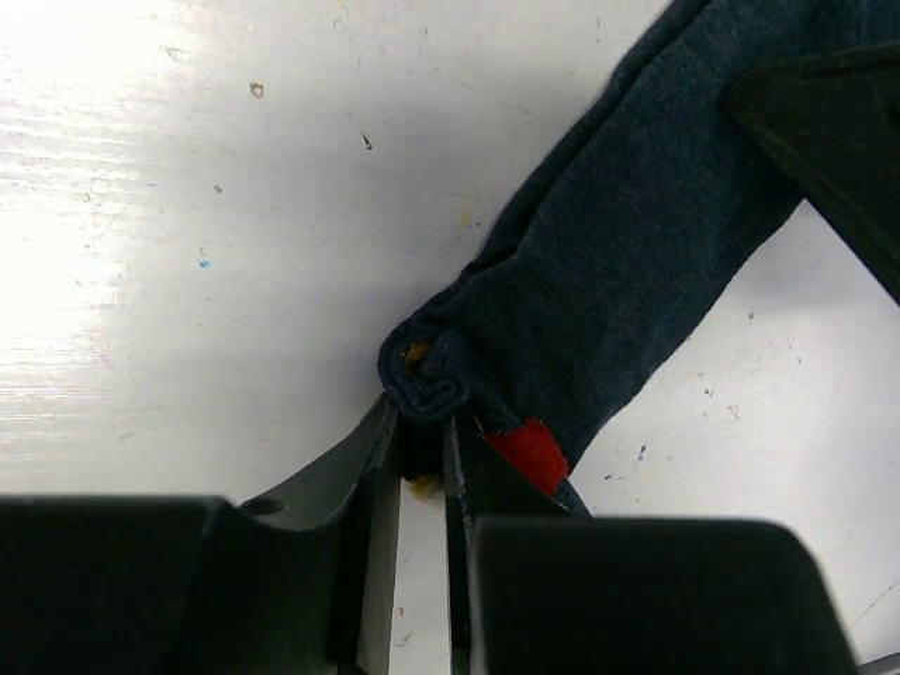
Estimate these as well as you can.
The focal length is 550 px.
If you cropped inward from the right edge of this photo, which would be cut off first, the sock at (632, 253) or the small roll at (429, 370)?
the sock

Someone who gets it wrong says the sock at (632, 253) is on which side of the gripper in the camera view, right or left?
left

